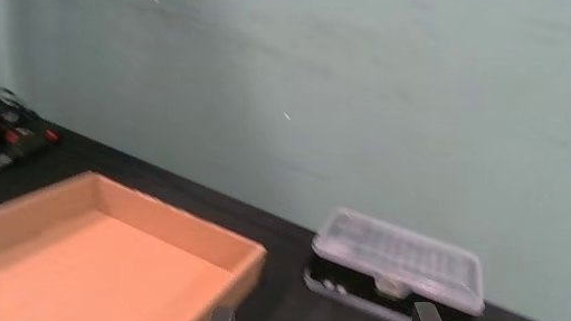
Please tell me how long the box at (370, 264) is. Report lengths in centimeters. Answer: 15.5cm
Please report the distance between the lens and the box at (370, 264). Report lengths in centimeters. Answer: 39.4cm
